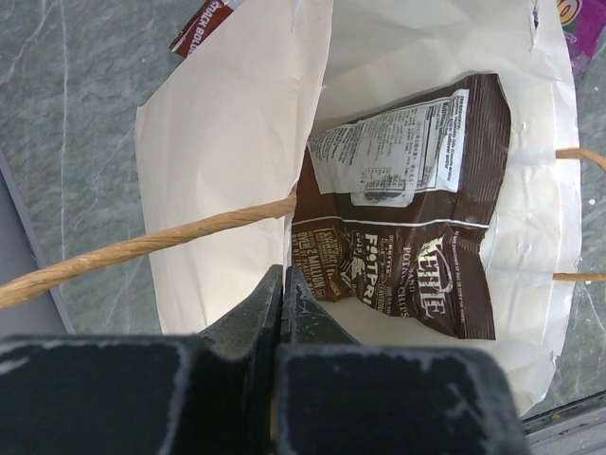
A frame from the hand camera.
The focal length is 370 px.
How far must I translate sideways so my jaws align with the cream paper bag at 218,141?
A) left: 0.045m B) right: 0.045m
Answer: A
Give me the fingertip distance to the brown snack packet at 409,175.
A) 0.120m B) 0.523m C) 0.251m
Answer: A
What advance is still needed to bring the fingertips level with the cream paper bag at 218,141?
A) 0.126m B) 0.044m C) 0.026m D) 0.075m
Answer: D
